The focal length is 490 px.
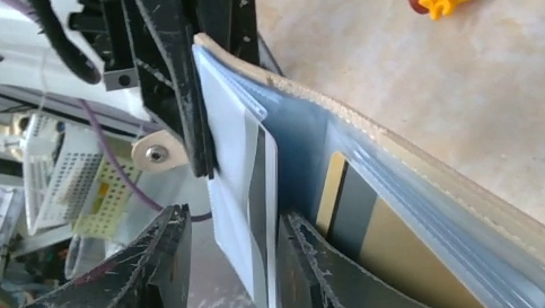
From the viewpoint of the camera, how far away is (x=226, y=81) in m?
0.15

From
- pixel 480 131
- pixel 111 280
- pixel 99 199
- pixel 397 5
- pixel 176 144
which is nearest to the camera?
pixel 111 280

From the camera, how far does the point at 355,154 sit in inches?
4.52

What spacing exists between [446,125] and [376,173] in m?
0.28

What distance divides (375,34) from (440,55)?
9.0 cm

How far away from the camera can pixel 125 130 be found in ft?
2.82

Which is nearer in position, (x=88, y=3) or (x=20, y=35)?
(x=88, y=3)

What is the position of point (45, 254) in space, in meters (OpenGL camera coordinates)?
(-1.455, -0.644, -3.043)

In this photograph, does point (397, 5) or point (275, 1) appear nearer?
point (397, 5)

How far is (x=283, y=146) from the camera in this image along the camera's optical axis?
0.440ft

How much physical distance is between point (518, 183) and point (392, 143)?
0.24 m

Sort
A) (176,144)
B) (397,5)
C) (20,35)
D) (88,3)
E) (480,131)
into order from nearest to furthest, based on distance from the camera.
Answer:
(176,144) < (88,3) < (480,131) < (20,35) < (397,5)

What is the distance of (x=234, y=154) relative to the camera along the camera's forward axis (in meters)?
0.15

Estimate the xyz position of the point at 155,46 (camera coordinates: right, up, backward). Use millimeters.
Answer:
(-53, 48, -216)

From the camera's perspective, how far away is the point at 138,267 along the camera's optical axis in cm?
9.1

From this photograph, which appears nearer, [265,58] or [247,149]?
[247,149]

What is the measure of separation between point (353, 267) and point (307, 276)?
1.0 centimetres

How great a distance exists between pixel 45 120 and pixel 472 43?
1029 millimetres

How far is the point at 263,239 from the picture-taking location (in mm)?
151

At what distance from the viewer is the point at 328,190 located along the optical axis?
125 millimetres

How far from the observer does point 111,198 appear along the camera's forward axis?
94.2 cm

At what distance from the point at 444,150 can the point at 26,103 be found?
0.67 m

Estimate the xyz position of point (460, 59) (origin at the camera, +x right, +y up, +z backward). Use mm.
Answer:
(139, 70, -369)
